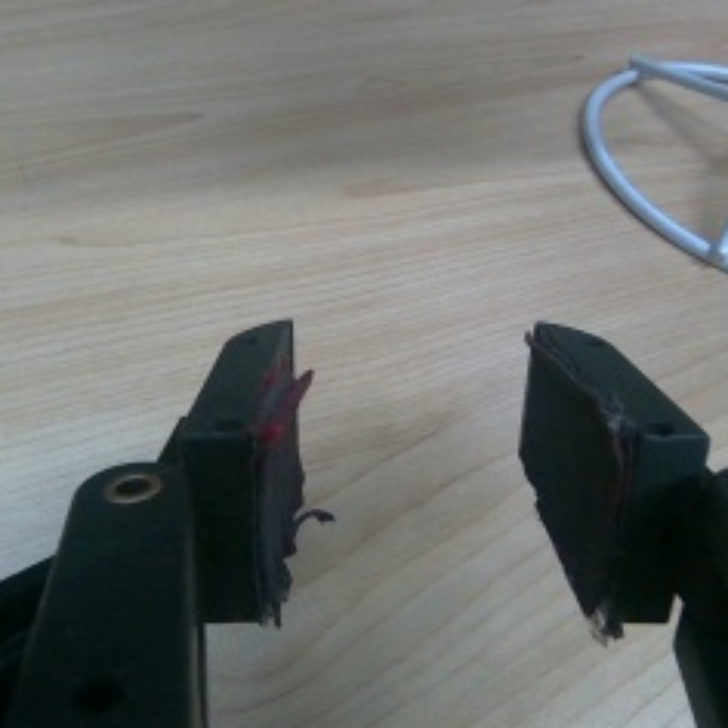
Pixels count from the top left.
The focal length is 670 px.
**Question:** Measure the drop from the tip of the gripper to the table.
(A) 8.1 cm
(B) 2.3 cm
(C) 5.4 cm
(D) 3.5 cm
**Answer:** C

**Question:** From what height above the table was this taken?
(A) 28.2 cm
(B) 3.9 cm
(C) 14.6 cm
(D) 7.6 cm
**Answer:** C

